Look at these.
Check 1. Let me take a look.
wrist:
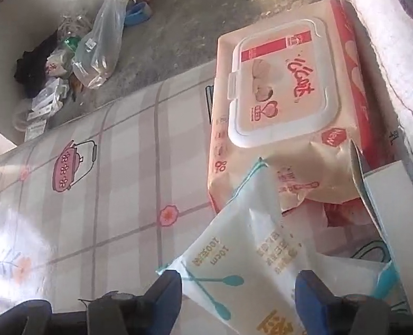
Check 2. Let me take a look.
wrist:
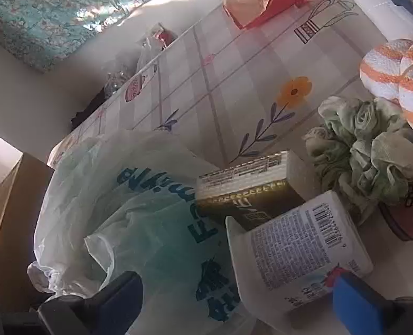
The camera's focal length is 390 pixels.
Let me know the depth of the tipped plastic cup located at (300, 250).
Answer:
About 18.7 cm
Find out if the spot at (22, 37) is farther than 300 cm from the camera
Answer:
No
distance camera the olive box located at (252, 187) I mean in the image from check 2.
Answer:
About 23.0 cm
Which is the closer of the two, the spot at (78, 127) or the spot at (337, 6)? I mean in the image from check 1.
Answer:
The spot at (337, 6)
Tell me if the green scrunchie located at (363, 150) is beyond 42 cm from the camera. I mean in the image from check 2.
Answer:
No
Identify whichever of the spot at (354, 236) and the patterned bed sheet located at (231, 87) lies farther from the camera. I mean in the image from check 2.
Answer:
The patterned bed sheet located at (231, 87)
